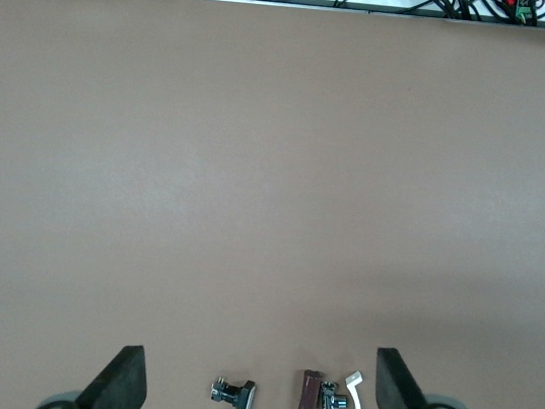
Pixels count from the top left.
I want to know how far the point at (149,134) is from the camera.
A) 1199 mm B) 642 mm
Answer:
B
Camera-to-point at (261,71) range?
A) 641 mm B) 388 mm C) 1061 mm
Answer:
A
Report the depth value at the point at (202,373).
A) 620 mm B) 1141 mm
Answer:
A
What's the z-distance of the point at (453,333) from the camera?
A) 180 mm B) 331 mm C) 98 mm D) 608 mm
Answer:
D
Distance of the point at (270,361) from camera < 250 mm?
A) Yes B) No
Answer:
B
How far away does the point at (282,347) sit from the point where this was shot?
A) 617 mm B) 2291 mm C) 1189 mm D) 320 mm
Answer:
A
From the camera, how far is the point at (506,323)?
A) 606 mm B) 1320 mm
Answer:
A
